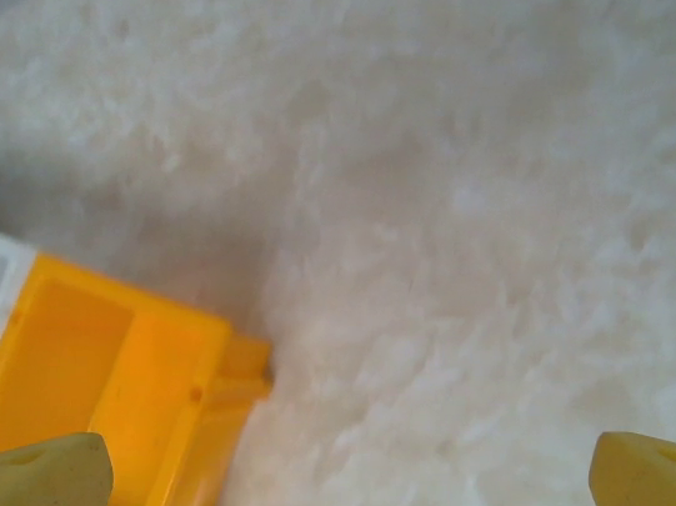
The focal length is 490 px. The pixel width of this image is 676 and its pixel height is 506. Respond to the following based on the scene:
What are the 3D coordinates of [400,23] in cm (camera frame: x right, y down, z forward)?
(4.1, -14.9, 32.3)

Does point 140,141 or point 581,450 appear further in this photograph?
point 140,141

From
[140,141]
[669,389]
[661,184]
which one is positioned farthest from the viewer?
[140,141]

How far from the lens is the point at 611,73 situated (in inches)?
10.90

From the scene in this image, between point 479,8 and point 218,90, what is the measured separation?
18.1cm

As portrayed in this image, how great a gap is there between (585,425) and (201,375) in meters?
0.188

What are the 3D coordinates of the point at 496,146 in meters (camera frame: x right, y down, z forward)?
(0.092, -0.061, 0.285)

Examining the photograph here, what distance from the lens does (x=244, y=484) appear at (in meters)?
0.278

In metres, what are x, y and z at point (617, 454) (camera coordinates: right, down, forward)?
(0.049, 0.035, 0.083)

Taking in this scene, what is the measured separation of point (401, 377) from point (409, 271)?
6.0 centimetres

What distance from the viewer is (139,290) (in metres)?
0.238

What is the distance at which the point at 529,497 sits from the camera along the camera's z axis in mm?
237

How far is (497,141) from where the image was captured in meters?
0.286

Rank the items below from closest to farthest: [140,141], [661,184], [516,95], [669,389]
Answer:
[669,389] < [661,184] < [516,95] < [140,141]

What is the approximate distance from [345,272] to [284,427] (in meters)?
0.096

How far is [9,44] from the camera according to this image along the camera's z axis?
0.421m

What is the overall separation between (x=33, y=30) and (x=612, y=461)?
19.73 inches

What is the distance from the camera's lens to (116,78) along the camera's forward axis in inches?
14.92

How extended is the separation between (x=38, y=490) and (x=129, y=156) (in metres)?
0.321

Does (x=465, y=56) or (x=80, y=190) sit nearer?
(x=465, y=56)

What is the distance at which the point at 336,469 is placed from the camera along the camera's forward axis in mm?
266

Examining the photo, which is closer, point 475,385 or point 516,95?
point 475,385

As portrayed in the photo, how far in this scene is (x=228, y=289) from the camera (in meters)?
0.310
